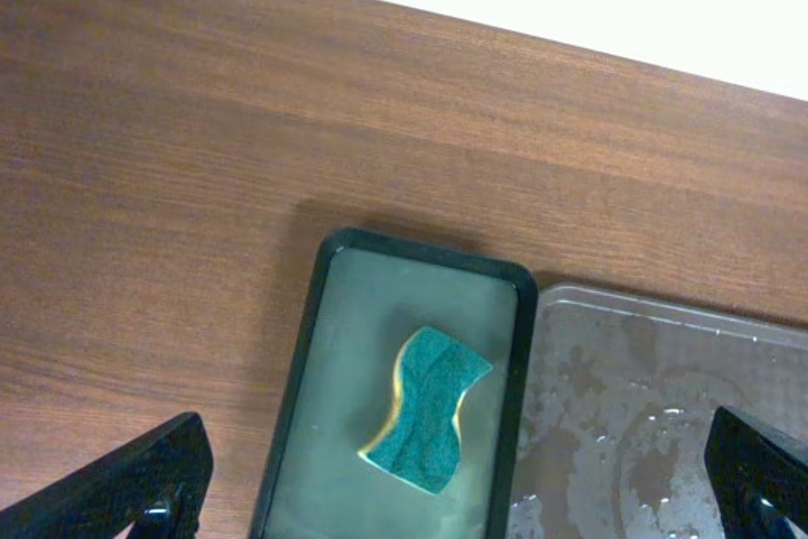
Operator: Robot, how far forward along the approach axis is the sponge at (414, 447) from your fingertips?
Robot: 8 inches
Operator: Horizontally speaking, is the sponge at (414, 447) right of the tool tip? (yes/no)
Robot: no
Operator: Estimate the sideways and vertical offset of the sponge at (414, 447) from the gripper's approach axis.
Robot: left: 1 inch, down: 9 inches
